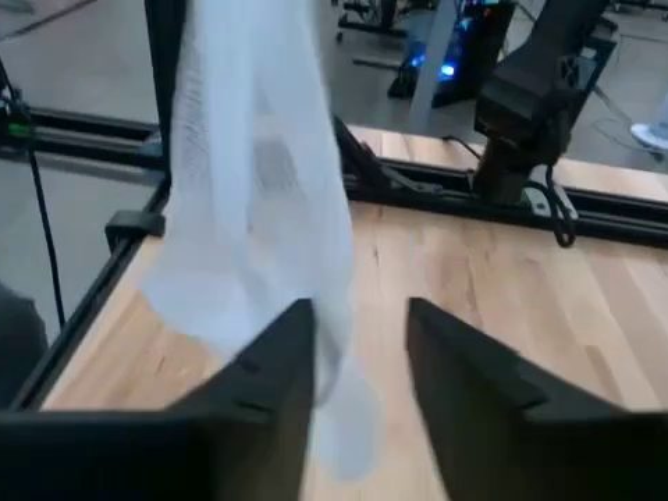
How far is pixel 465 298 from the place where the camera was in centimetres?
41.7

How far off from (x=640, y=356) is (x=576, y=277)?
9.5 cm

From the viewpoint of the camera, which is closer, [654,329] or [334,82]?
[654,329]

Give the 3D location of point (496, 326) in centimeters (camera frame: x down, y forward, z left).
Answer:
(6.6, 39.7, -14.1)

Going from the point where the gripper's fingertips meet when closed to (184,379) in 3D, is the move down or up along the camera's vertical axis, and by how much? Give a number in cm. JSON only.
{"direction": "down", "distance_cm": 7.4}

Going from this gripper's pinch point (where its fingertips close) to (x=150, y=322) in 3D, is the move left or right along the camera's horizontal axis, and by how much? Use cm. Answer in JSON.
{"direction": "left", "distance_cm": 15.1}

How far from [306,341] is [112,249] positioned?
395 mm

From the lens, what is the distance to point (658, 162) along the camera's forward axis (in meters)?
2.231

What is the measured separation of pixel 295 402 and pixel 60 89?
2.416m

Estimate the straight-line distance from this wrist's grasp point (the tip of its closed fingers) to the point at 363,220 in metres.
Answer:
0.380

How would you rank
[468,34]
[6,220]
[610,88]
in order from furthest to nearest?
[610,88] → [468,34] → [6,220]

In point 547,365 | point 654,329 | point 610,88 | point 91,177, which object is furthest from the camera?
point 610,88

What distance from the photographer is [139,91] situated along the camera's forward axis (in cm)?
208.1

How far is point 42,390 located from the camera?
29.6 cm

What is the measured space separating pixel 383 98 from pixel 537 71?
206.7 centimetres

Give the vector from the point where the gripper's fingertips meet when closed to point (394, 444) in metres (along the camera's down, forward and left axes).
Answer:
(0.113, 0.195, -0.034)

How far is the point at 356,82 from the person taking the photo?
2.492 m

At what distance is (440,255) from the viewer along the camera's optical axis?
0.458 metres

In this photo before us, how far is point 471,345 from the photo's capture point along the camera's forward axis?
0.080 m

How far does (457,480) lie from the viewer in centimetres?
7.8

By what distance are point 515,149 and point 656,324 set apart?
210 millimetres

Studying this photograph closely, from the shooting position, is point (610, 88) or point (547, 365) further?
point (610, 88)

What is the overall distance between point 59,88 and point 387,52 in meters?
1.872

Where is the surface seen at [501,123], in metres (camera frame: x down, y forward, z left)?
(-0.125, 0.446, -0.164)

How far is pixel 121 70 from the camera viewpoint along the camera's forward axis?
2.219m

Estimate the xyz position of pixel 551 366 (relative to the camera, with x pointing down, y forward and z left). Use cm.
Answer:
(9.4, 37.1, -17.7)

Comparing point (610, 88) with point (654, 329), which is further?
point (610, 88)
